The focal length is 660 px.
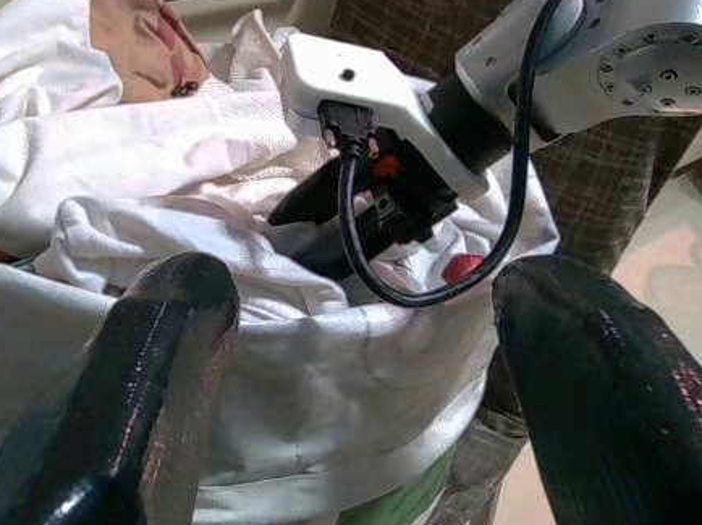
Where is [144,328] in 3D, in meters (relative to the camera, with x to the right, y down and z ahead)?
(-0.022, 0.007, 0.070)

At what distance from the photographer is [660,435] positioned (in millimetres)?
64

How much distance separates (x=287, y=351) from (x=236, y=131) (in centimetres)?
18.9

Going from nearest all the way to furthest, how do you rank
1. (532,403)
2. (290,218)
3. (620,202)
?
(532,403) → (290,218) → (620,202)

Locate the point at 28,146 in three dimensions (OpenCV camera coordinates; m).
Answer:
(-0.169, -0.061, 0.329)

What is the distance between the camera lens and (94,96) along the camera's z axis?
38.4 cm

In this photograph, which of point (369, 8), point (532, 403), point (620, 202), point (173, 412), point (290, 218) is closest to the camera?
point (173, 412)

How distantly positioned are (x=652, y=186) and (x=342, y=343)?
13.14 inches

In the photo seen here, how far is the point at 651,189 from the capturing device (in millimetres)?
508

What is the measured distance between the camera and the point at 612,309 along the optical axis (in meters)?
0.078

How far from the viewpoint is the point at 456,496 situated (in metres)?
0.585

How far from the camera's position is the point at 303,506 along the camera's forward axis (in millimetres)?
332

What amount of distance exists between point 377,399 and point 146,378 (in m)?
0.262

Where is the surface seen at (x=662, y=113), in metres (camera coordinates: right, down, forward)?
(0.125, -0.060, 0.269)

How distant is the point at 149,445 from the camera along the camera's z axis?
6.1cm

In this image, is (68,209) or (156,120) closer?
(68,209)

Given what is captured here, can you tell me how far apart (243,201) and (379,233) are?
113 millimetres

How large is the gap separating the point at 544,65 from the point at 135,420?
255 millimetres

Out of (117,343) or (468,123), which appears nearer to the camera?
(117,343)

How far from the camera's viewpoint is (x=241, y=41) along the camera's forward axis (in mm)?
505

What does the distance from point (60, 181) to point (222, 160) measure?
105 millimetres

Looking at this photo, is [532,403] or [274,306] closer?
[532,403]

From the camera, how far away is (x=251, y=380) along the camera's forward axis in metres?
0.281
